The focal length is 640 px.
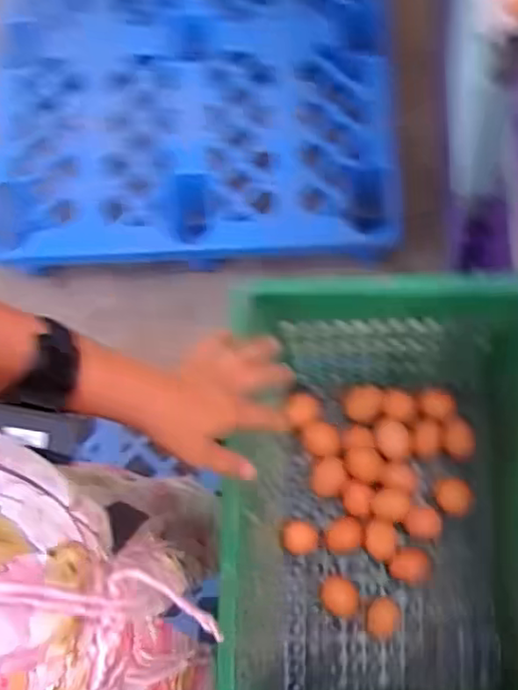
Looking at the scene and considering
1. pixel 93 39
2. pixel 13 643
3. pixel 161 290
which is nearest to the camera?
pixel 13 643

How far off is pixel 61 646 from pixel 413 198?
1.832 m

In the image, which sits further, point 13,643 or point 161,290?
point 161,290

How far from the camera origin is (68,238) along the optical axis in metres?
1.762

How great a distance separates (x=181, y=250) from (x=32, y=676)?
144.6cm

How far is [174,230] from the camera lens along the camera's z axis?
169.4 cm

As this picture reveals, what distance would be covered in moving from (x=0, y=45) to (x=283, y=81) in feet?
2.579

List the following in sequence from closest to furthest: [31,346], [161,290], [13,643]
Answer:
[13,643], [31,346], [161,290]

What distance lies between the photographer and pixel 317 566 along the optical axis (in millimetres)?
786

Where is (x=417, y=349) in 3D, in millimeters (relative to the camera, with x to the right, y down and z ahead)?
(185, 8, 749)

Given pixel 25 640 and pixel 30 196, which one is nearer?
pixel 25 640

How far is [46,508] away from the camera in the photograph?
1.017 ft

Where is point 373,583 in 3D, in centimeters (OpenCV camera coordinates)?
(14.2, 30.1, 76.4)

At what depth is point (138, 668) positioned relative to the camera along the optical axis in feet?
1.526

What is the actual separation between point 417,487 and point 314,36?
1.366 metres

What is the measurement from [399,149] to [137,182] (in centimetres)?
69.2

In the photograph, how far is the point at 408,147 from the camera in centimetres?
186.6

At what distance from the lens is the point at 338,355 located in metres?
0.781

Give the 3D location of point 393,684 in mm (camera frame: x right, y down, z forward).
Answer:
(161, 415, 708)

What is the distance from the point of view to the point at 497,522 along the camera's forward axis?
2.408 ft

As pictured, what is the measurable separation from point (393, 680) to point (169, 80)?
5.350 feet

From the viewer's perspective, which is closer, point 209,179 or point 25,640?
point 25,640

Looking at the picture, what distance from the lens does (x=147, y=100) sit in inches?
74.24
